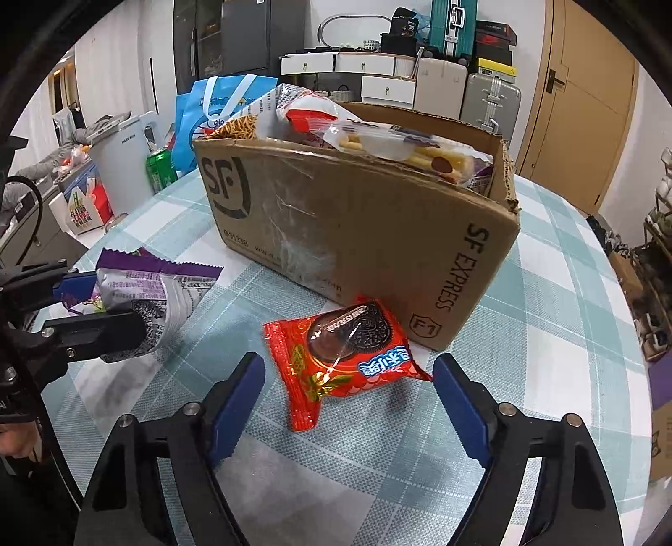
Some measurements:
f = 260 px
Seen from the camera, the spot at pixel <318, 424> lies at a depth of 13 cm.
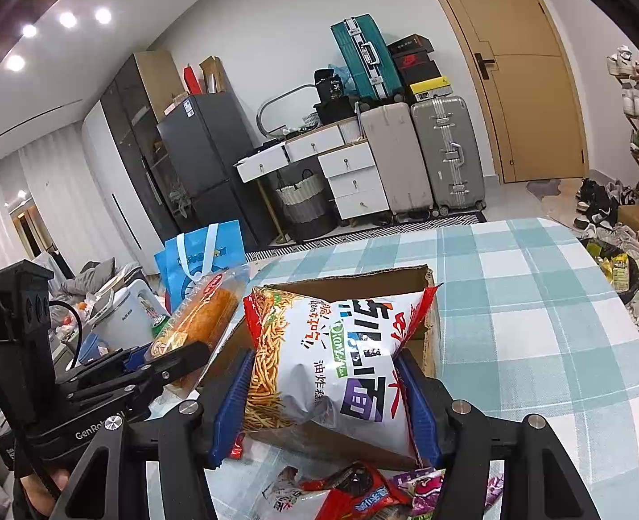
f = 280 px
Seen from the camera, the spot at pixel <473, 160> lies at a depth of 164 cm.
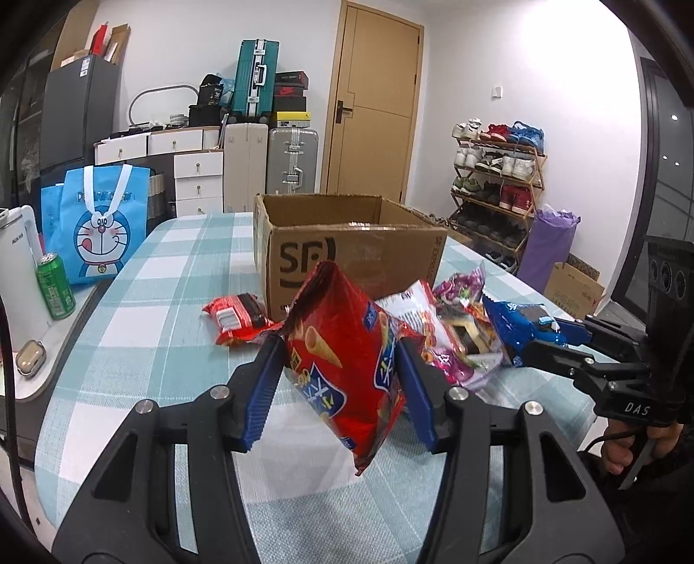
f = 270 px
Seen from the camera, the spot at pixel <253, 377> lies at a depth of 8 cm.
